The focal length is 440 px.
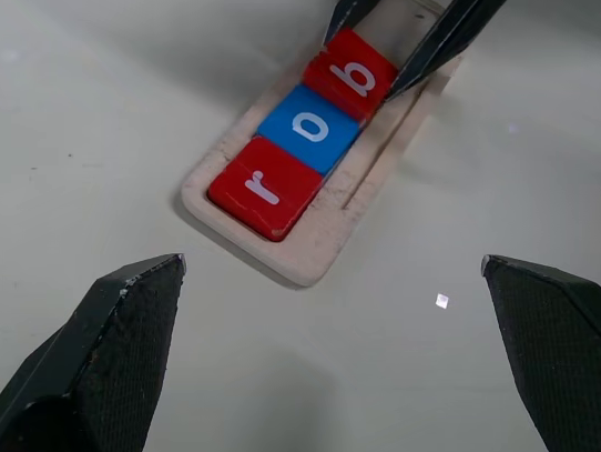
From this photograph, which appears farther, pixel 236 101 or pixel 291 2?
pixel 291 2

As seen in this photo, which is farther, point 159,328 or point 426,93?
point 426,93

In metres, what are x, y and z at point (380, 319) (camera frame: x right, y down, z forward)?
(0.028, 0.032, 0.150)

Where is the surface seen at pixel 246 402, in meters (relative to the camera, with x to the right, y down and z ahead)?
(-0.016, 0.053, 0.128)

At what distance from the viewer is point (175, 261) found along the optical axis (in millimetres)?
98

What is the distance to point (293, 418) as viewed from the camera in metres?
0.130

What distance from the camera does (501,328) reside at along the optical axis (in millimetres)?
96

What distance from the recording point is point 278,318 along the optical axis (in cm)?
14.4

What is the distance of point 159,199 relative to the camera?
15.4cm

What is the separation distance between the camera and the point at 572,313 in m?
0.071

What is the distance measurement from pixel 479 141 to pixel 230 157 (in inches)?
4.30

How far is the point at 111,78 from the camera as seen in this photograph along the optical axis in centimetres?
17.1

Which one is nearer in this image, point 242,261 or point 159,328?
point 159,328

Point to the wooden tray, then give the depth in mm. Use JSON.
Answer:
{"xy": [324, 242], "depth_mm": 158}

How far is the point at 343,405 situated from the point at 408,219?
74 mm

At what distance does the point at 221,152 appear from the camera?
6.47 inches

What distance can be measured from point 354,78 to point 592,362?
5.72 inches

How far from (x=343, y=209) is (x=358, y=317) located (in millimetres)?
41
